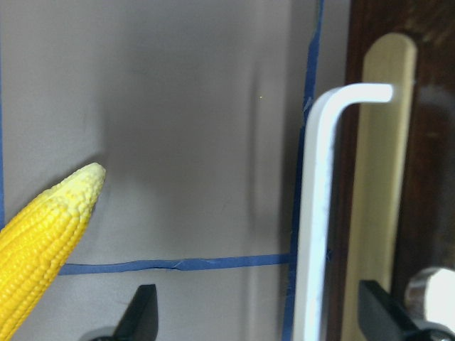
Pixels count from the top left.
With the gripper as reference, the corn sits to the left.
In the end effector's frame, the corn's up/down displacement from the approach line is 0.009 metres up.
